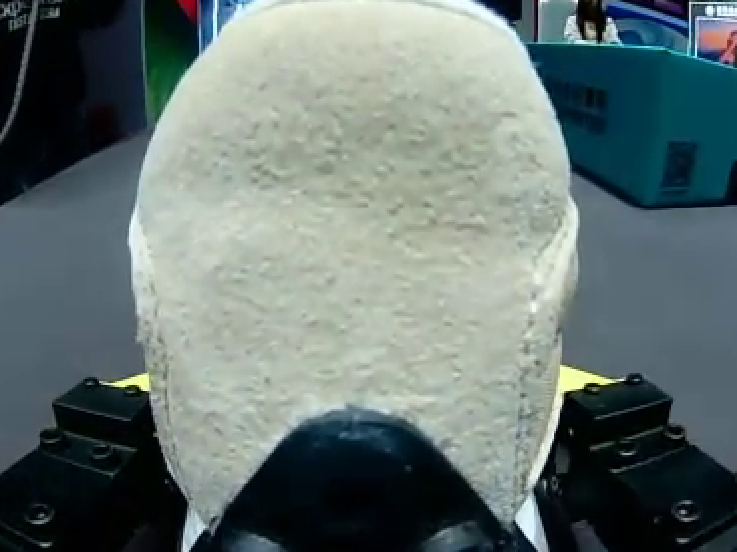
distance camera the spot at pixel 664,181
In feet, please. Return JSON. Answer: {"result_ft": 1.0}
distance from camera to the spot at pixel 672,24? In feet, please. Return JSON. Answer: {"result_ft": 16.6}
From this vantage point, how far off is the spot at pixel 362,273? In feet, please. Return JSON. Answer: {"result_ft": 0.2}
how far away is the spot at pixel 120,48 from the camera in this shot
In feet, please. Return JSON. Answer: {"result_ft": 11.4}
